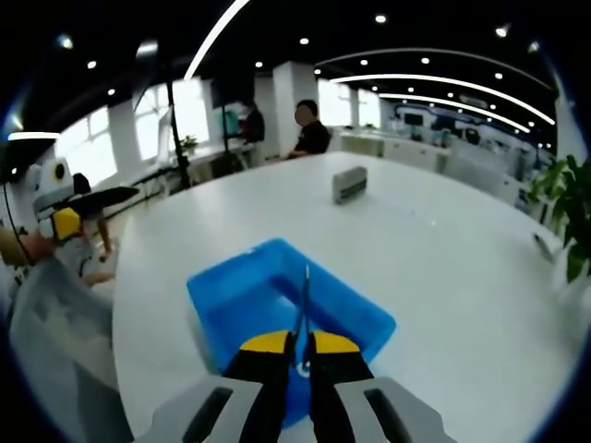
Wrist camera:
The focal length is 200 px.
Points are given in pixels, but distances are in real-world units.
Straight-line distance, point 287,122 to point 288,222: 388 centimeters.
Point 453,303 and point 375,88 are 682 centimeters apart.
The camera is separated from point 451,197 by 47 centimeters.
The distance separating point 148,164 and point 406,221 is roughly 424 centimeters.
